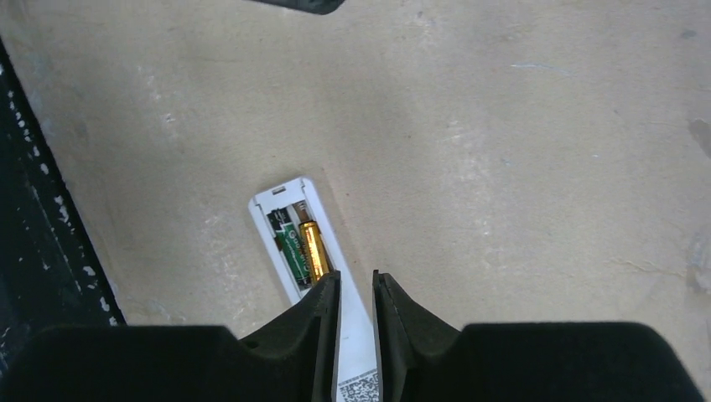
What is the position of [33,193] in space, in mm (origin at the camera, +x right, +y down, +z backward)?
(-172, -6, -189)

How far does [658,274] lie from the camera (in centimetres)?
24.1

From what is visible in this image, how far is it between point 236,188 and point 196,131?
0.037m

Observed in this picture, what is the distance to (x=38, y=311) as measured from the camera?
0.196 metres

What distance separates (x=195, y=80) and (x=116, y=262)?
0.110 meters

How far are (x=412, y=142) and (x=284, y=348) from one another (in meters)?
0.162

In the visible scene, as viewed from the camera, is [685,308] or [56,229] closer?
[56,229]

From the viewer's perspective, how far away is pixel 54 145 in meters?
0.189

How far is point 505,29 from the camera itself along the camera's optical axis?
0.679 ft

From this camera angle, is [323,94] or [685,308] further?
[685,308]

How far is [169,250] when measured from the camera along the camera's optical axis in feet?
0.666

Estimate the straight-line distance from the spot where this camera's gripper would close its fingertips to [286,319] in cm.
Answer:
6.0

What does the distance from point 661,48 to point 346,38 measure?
193 mm

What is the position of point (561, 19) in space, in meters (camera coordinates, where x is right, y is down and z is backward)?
(0.116, -0.109, -0.210)

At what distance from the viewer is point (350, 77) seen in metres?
0.201

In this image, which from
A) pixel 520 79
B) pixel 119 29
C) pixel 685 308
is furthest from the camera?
pixel 685 308

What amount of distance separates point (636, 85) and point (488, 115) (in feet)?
0.320

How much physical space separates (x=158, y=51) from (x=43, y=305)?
151 millimetres

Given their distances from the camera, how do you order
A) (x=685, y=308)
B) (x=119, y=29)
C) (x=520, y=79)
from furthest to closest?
1. (x=685, y=308)
2. (x=520, y=79)
3. (x=119, y=29)

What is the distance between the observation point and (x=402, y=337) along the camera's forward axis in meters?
0.079

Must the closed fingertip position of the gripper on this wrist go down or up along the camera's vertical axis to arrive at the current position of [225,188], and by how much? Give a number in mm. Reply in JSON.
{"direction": "up", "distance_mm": 36}

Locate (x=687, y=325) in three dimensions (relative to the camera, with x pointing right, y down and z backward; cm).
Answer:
(22.5, 8.3, -25.0)

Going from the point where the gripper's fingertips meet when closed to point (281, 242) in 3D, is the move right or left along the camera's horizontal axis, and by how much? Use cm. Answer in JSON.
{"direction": "left", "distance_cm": 4.1}

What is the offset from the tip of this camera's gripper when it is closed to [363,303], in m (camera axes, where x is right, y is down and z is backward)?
(0.002, 0.032, -0.070)

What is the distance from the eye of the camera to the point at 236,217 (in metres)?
0.204

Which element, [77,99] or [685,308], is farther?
[685,308]

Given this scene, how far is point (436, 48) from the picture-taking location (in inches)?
8.02
